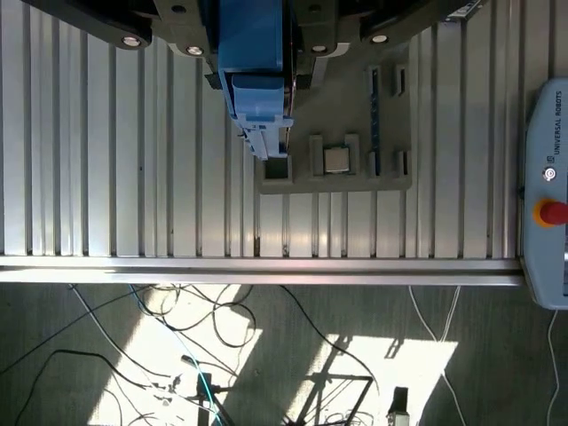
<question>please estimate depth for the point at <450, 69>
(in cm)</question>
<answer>47 cm</answer>
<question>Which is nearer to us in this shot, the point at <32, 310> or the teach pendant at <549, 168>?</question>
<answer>the teach pendant at <549, 168></answer>
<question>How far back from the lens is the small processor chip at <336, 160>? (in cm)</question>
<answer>46 cm</answer>
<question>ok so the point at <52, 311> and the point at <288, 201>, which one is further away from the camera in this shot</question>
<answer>the point at <52, 311></answer>
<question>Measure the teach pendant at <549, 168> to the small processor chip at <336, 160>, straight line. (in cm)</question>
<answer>27 cm</answer>
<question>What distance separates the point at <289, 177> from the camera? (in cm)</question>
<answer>45 cm</answer>
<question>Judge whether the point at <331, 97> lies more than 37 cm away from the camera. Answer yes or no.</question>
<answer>yes</answer>
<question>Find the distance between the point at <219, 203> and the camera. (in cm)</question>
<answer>49 cm</answer>
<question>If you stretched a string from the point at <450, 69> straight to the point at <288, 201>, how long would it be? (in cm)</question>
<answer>28 cm</answer>
